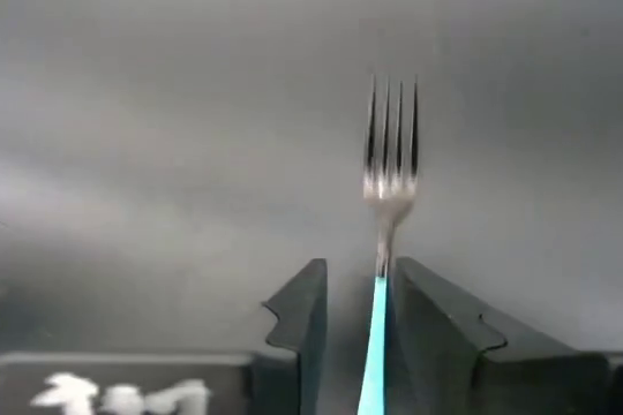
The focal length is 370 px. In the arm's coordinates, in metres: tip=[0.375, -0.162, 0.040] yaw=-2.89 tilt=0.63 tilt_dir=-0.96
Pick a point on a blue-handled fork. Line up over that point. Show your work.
Blue-handled fork: pixel (385, 183)
Spot straight below the gripper: (375, 277)
Offset right in the image ≈ 0.005 m
Offset up in the image ≈ 0.039 m
Image right, in the arm's axes = (cos(yaw), sin(yaw)) = (cos(-2.89), sin(-2.89)) = (-0.969, -0.249)
Image up, in the arm's axes = (-sin(yaw), cos(yaw)) = (0.249, -0.969)
Move = offset right * image right + offset up * image up = 0.005 * (-0.969, -0.249) + 0.039 * (0.249, -0.969) = (0.005, -0.039) m
Goal = tip + move = (0.375, -0.162) + (0.005, -0.039) = (0.380, -0.201) m
Length of the move = sqrt(0.005^2 + (-0.039)^2) = 0.039 m
Lined up before the move (within 0.02 m)? 0.039 >= 0.02, so no
